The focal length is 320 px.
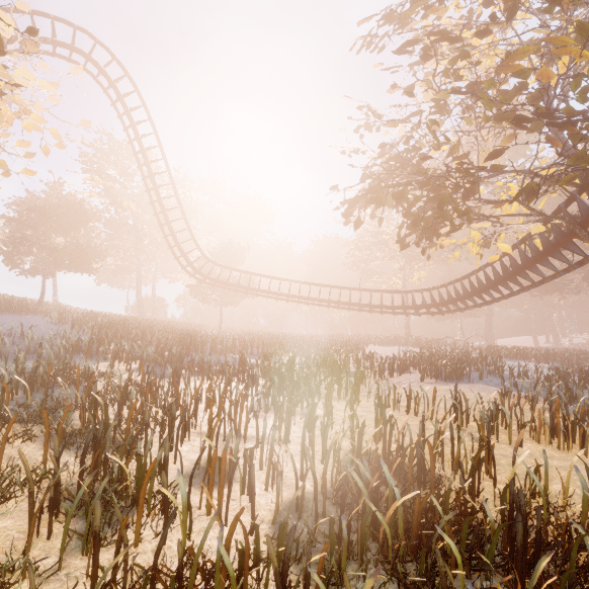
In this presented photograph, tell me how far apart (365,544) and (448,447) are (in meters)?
4.86

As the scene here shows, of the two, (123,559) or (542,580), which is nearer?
(123,559)

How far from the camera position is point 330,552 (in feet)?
12.9

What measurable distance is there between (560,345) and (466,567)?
88607mm

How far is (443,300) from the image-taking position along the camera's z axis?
23.7m

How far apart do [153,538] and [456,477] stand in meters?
5.70

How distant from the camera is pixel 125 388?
30.3ft

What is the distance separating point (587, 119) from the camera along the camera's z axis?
27.4ft

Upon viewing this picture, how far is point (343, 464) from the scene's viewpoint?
6.88 metres

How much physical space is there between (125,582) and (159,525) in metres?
1.17

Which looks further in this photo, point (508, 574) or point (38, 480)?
point (38, 480)

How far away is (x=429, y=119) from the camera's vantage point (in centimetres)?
817

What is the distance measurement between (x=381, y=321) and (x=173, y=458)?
6710cm

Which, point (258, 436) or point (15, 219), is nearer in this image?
point (258, 436)

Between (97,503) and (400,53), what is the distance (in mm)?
11953

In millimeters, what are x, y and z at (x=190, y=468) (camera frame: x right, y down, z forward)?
(-2037, 3420, 6357)

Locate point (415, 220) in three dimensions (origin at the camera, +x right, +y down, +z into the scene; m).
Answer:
(4.22, -2.58, 11.28)

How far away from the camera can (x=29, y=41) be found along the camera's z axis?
25.6 feet

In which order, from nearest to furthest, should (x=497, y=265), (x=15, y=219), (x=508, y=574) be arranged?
(x=508, y=574) < (x=15, y=219) < (x=497, y=265)

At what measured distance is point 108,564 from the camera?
3.87m

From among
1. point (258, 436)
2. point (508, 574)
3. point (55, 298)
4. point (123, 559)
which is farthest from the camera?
point (55, 298)

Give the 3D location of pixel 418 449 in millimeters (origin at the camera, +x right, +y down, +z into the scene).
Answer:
(2114, 2650, 5468)

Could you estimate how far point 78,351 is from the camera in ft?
53.3
